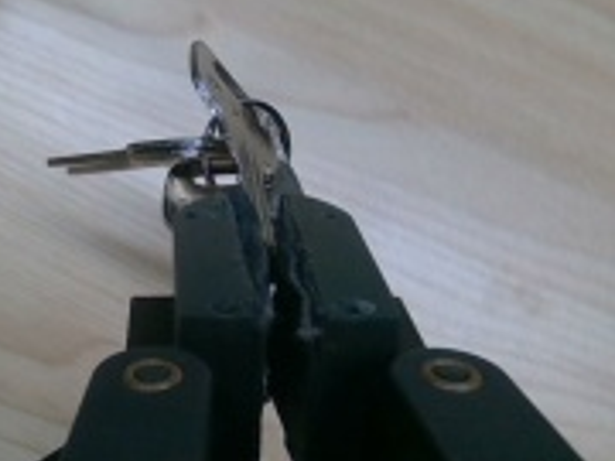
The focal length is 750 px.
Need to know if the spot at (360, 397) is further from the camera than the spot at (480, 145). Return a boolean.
false
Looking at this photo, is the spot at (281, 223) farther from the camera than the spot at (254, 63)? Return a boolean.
false
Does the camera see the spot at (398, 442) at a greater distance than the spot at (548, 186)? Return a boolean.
false
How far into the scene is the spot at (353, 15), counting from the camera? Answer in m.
0.225
